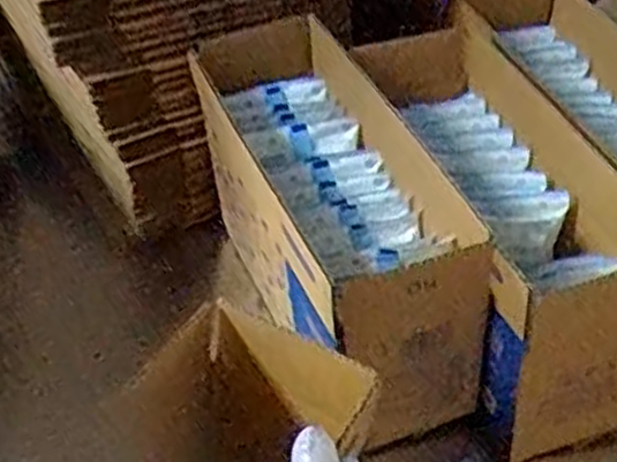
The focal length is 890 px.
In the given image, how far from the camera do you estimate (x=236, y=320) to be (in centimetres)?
41.7

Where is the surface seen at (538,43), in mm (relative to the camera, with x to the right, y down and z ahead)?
(173, -142, 666)

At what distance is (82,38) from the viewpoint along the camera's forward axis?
0.537 meters

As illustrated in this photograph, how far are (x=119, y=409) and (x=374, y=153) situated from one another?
26.8cm

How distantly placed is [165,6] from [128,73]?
0.167 ft

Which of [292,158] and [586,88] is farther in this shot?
[586,88]

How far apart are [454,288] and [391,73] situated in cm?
18.5

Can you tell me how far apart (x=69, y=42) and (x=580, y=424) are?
1.266 ft

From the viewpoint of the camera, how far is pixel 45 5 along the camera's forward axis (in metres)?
0.508

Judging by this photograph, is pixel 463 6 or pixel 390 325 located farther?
pixel 463 6

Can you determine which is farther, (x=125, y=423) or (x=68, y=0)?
(x=125, y=423)

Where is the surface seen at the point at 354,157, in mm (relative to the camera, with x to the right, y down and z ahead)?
(29, -47, 561)

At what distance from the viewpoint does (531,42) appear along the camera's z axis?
669 millimetres

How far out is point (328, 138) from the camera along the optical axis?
0.576 metres

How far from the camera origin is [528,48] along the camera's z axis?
65.9 centimetres

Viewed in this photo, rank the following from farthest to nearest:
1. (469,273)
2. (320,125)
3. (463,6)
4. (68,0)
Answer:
(463,6) → (320,125) → (68,0) → (469,273)

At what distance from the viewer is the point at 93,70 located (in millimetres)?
565

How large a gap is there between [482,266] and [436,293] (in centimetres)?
2.7

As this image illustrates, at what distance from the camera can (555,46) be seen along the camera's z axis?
25.97 inches

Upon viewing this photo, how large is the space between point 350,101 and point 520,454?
248 mm

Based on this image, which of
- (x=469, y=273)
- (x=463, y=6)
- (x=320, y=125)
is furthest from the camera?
(x=463, y=6)

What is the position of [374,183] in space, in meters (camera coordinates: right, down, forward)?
(0.041, -0.030, 0.555)

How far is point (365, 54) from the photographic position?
22.40 inches
